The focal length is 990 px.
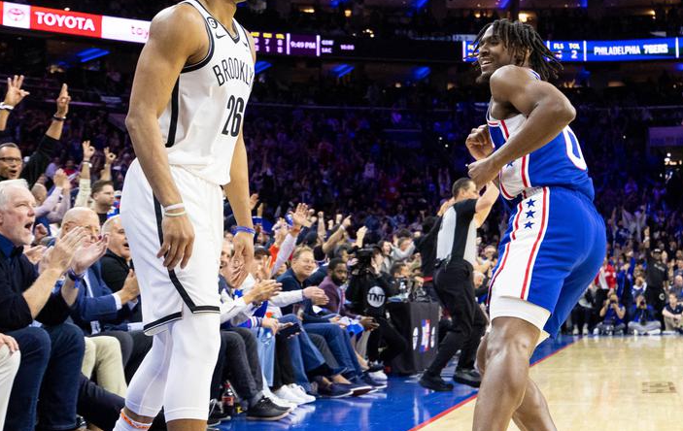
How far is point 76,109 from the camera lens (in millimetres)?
26431

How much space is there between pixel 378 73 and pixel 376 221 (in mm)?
11257

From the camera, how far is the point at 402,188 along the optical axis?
95.1 feet

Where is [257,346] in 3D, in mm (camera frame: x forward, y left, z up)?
(7021, 594, -929)

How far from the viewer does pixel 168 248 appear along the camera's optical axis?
3.07 metres

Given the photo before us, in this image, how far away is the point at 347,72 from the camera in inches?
1335

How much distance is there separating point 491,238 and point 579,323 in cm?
701

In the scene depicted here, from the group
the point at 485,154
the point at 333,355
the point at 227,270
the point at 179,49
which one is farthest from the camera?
the point at 333,355

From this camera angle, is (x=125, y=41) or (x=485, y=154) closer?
(x=485, y=154)

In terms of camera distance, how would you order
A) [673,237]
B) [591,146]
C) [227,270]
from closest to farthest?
[227,270] → [673,237] → [591,146]

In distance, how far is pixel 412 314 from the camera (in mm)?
10701

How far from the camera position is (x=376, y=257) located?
10.6 m

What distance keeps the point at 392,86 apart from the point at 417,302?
22.4 meters

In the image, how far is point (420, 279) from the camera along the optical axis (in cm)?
1194

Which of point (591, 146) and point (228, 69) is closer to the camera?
point (228, 69)

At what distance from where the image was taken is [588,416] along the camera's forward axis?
666 cm

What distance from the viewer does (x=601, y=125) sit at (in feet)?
104

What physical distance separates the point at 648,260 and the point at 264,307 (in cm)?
1567

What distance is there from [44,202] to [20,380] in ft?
12.7

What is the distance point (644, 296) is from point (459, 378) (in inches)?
476

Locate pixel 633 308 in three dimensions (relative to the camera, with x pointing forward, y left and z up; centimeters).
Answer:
(2027, -601, -191)

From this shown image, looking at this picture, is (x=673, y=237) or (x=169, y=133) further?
(x=673, y=237)

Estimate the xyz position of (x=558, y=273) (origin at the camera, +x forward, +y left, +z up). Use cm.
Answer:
(359, -79, -21)
